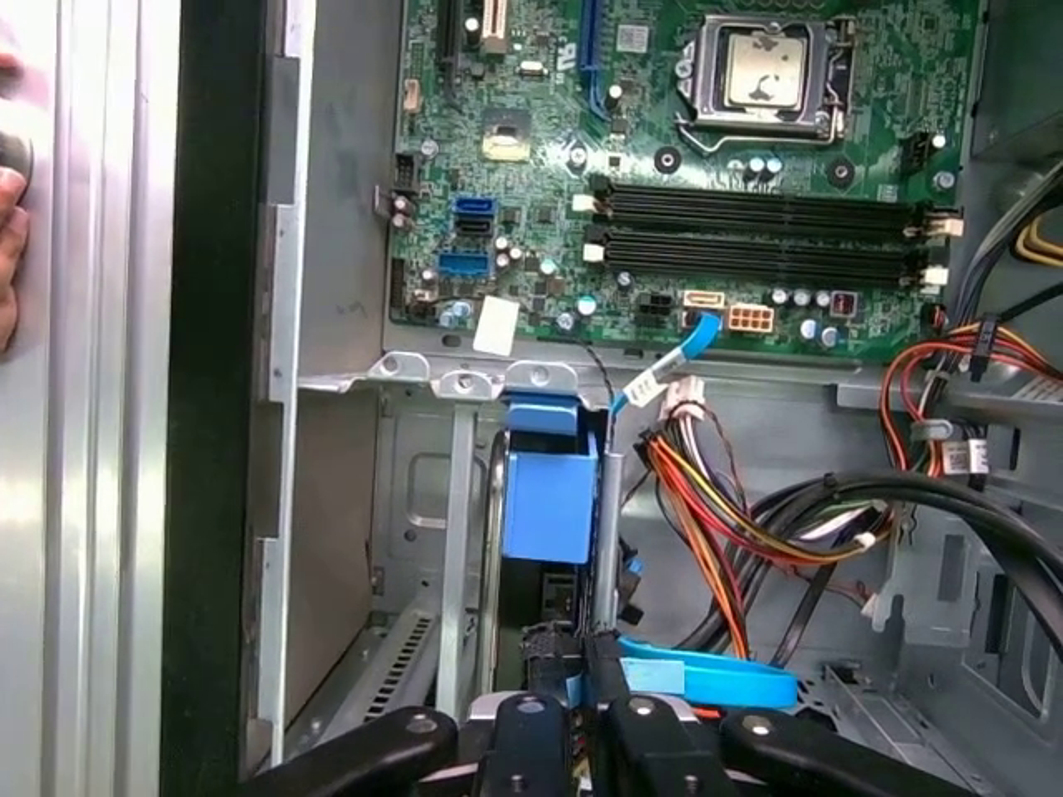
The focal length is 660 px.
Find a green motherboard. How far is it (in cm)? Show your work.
Pixel: (665, 249)
Endpoints: (396, 149), (956, 183)
Size in the image = √((956 − 396)² + (183 − 149)²) = 561 px
True size ≈ 24.8 cm
Depth = focal length × true size / size in the image = 660 × 24.8 / 561 = 29.2 cm
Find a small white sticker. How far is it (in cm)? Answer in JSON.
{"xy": [494, 326], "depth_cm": 24.5}
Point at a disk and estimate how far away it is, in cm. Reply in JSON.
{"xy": [548, 500], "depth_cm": 16.1}
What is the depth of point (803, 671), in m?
0.316
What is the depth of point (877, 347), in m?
0.293
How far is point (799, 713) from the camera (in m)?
0.284
